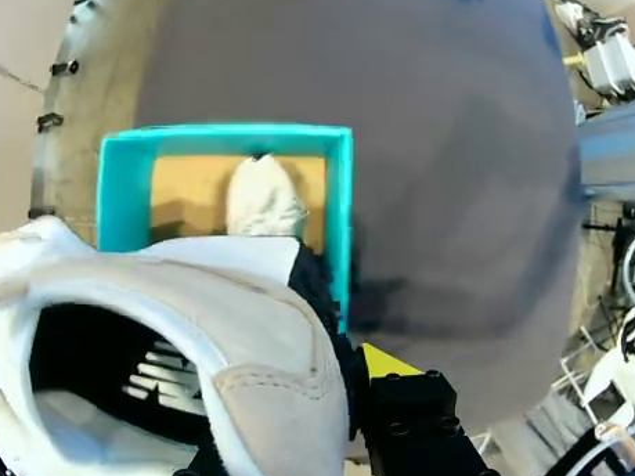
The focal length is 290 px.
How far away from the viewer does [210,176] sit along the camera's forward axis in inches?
16.45

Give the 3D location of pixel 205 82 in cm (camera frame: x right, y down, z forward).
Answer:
(-18.9, -25.3, 40.8)

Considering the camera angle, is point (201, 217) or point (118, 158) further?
point (201, 217)

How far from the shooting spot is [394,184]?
455 mm

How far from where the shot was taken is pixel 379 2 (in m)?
0.42

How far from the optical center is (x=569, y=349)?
57.99 inches

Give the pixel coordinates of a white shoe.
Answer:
(176, 353)

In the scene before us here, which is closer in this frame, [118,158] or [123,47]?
[118,158]

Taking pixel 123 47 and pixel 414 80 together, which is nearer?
pixel 414 80

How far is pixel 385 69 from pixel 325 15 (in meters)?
0.15

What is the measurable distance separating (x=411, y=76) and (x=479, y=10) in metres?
0.31

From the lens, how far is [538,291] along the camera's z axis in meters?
0.51

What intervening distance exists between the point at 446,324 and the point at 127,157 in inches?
23.12

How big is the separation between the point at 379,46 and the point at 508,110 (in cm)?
29.5

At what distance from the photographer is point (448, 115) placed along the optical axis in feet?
1.49

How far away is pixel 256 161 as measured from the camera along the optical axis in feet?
1.21

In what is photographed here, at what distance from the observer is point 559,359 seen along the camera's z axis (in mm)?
546

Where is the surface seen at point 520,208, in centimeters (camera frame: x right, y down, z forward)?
(40.8, -5.9, 48.6)
